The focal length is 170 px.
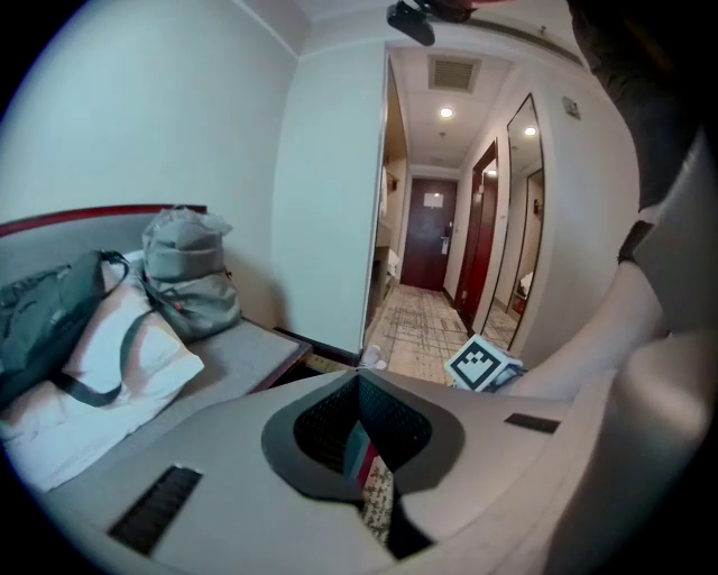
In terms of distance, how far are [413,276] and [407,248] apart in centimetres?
52.6

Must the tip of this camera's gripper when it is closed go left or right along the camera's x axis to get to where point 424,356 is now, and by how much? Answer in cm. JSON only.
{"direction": "right", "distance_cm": 53.4}

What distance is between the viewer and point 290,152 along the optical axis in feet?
2.824

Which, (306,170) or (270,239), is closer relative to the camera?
(306,170)

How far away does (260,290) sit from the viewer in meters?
1.038

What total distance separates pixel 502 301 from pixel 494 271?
1.398 metres

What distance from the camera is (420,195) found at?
8.790 feet

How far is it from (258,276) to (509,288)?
124.08 inches

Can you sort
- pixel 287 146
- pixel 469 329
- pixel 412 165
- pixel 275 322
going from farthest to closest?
pixel 412 165
pixel 469 329
pixel 275 322
pixel 287 146

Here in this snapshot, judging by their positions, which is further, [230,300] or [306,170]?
[306,170]

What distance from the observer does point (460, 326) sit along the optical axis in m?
1.650

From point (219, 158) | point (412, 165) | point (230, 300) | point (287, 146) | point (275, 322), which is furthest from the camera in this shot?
point (412, 165)

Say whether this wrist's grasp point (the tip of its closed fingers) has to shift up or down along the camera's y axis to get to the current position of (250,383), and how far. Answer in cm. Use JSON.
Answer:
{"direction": "down", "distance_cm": 17.3}

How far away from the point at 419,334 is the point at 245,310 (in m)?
1.408

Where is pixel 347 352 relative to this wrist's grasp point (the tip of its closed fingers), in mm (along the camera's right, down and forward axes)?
(-41, 375, 944)

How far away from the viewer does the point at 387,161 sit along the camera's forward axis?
2091mm

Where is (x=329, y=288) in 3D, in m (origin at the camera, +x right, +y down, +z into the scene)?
(-0.136, 0.014, 0.995)

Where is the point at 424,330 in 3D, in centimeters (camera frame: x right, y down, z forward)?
(69.9, 43.8, 154.6)

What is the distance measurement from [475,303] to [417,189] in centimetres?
214.0

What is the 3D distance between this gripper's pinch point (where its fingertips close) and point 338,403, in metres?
0.036

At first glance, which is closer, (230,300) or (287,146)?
(230,300)

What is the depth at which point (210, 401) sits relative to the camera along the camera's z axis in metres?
0.250

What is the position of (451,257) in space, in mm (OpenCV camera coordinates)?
(1663, -468, 2602)

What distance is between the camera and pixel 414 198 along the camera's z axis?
2.719m

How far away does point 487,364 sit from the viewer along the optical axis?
0.556ft

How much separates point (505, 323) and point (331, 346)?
7.003 ft

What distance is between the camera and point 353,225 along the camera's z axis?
86.4cm
